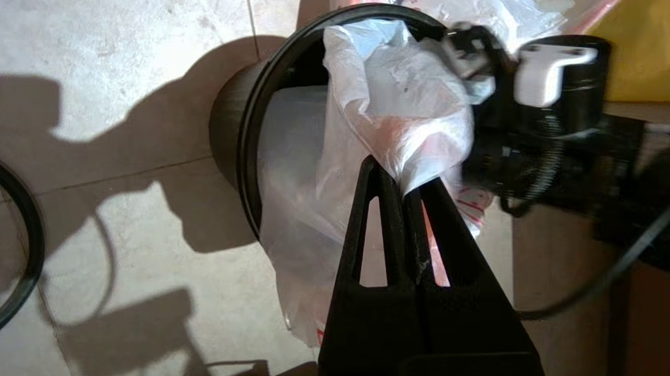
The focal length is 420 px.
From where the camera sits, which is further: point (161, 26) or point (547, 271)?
point (547, 271)

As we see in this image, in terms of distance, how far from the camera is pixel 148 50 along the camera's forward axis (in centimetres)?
49.3

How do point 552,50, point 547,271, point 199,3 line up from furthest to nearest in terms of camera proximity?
point 547,271 → point 199,3 → point 552,50

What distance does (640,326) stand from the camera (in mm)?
1007

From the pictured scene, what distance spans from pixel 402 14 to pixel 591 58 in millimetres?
149

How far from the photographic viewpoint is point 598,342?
1.068 meters

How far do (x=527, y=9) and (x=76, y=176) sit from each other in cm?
53.7

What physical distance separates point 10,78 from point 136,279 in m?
0.258

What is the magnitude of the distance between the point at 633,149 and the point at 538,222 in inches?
27.37

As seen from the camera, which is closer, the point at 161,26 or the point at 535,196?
the point at 535,196

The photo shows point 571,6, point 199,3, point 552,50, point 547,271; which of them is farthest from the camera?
point 547,271

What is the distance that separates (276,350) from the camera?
638 mm

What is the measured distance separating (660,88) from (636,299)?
0.696 metres

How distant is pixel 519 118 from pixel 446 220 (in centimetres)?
15.1

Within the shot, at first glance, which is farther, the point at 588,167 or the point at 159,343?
the point at 159,343

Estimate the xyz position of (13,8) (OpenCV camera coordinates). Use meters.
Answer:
(-0.323, -0.181, 0.434)

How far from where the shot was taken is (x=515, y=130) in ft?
0.781

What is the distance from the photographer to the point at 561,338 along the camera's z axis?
990 mm

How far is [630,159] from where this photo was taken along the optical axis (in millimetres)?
236

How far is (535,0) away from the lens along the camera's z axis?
1.474 feet

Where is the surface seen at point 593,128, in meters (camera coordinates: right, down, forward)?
(0.156, -0.036, 0.241)

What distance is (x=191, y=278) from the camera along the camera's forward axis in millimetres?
562

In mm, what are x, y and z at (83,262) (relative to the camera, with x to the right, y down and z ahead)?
(-292, 87, 504)
